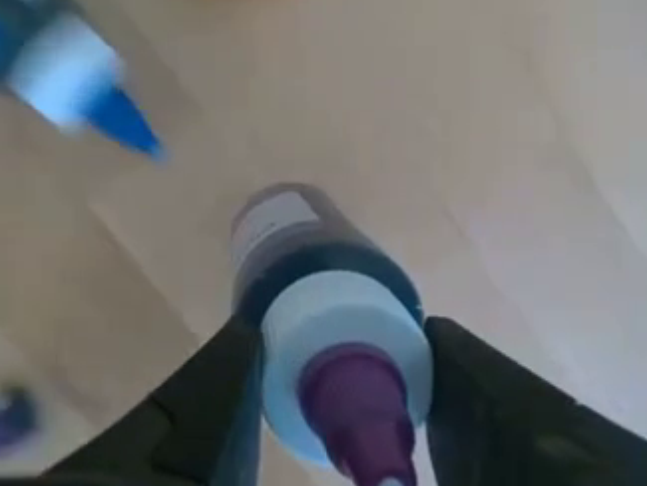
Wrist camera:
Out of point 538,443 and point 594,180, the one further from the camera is point 594,180.
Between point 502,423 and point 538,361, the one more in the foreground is point 502,423.
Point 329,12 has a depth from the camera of 20.5 cm.
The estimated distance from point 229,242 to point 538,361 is 12.1 cm.
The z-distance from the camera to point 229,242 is 21.2 cm.
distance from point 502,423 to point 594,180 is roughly 18.0 cm
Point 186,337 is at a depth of 21.5 cm.
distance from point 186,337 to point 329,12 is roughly 11.7 cm
